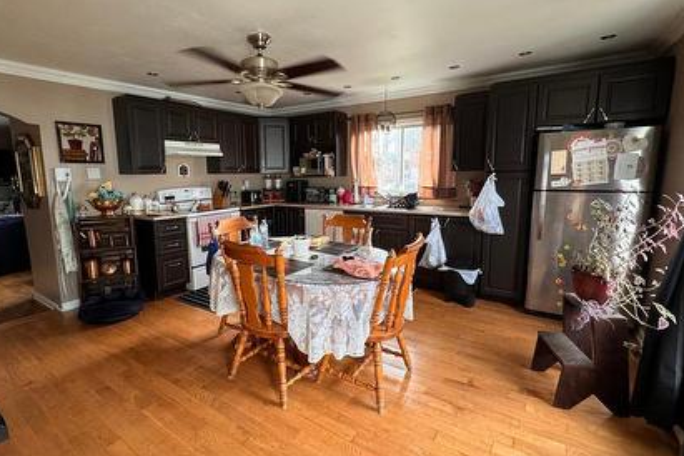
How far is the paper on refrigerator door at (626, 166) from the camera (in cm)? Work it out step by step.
Opposite edges: (626, 152), (626, 180)
True size ≈ 23.3 cm
Apparent size = 180 − 152 = 28 px
Focal length ≈ 340 px
Distance = focal length × true size / apparent size = 340 × 23.3 / 28 = 282.9 cm
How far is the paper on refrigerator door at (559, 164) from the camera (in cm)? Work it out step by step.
Opposite edges: (558, 149), (558, 175)
True size ≈ 23.7 cm
Apparent size = 175 − 149 = 26 px
Distance = focal length × true size / apparent size = 340 × 23.7 / 26 = 309.9 cm
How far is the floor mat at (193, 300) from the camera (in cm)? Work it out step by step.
Opposite edges: (177, 298), (209, 298)
True size ≈ 37.3 cm
Apparent size = 209 − 177 = 32 px
Distance = focal length × true size / apparent size = 340 × 37.3 / 32 = 396.3 cm
